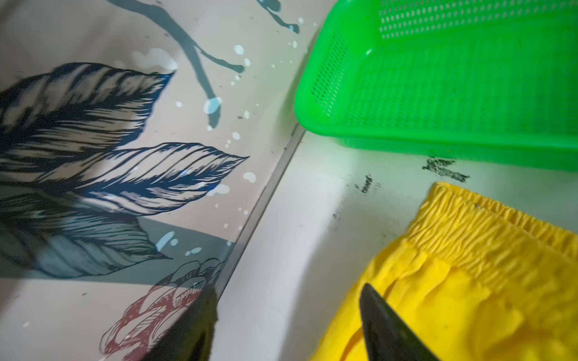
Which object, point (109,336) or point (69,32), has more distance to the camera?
Point (109,336)
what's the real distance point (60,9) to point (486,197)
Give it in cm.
44.3 centimetres
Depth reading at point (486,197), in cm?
22.9 centimetres
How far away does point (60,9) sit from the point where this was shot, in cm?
16.9 centimetres
